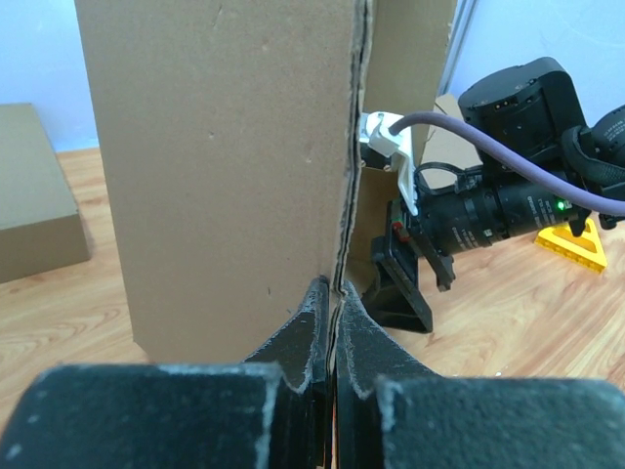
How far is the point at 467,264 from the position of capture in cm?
53.2

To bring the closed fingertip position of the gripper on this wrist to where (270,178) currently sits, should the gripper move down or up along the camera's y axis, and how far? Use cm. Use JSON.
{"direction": "up", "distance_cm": 4.0}

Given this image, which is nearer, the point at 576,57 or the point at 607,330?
the point at 607,330

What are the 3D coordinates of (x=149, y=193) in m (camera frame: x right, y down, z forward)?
(-0.085, -0.021, 0.225)

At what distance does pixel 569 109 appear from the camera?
262 mm

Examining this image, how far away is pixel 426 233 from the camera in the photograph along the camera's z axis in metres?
0.32

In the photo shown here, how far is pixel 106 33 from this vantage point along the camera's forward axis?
19.1 centimetres

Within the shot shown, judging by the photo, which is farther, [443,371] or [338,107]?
[443,371]

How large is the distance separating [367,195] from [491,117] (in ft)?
0.35

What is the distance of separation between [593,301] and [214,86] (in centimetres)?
54.3

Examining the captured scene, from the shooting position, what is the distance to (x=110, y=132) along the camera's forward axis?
225 millimetres

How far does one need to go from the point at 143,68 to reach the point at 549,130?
24.4cm

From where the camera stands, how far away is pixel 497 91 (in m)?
0.27

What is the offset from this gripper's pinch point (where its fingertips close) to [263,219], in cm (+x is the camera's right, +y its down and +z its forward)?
(-2.7, -2.5, 1.9)

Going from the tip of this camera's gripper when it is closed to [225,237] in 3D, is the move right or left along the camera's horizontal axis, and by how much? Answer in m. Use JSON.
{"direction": "left", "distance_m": 0.046}

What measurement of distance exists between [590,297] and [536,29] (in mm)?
549

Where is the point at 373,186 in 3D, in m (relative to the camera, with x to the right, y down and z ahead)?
(0.048, -0.038, 0.327)

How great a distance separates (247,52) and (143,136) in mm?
88

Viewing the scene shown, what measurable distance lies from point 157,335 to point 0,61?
0.45 meters

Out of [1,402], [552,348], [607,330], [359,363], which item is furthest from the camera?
[607,330]

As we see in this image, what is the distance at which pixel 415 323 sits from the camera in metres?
0.35

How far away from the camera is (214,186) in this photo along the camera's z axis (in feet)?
0.60

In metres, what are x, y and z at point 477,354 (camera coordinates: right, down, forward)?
(0.167, 0.122, 0.417)

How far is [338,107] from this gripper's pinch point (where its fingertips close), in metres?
0.06

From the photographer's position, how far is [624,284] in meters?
0.55

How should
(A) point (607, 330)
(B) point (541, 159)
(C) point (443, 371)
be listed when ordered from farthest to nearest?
1. (A) point (607, 330)
2. (C) point (443, 371)
3. (B) point (541, 159)
